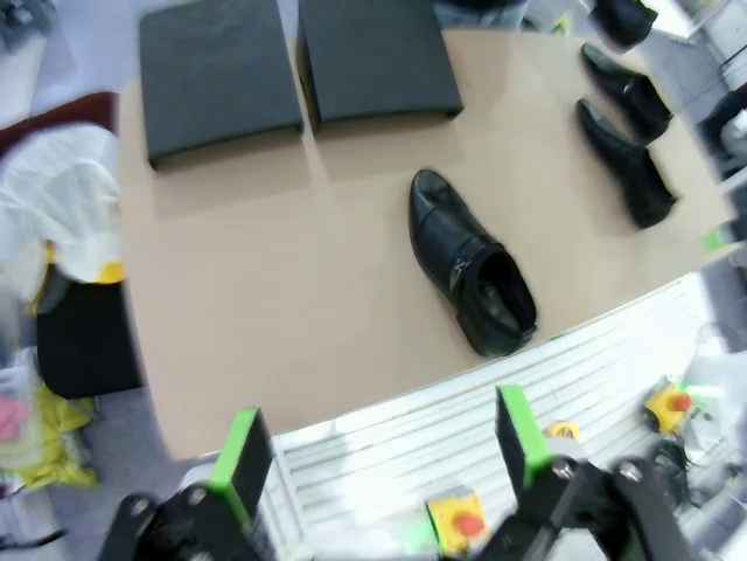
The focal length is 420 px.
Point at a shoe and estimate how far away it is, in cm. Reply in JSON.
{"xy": [473, 269], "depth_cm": 49.8}
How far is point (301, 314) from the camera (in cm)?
52.5
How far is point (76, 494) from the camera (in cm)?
109.5
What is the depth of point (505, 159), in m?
0.646
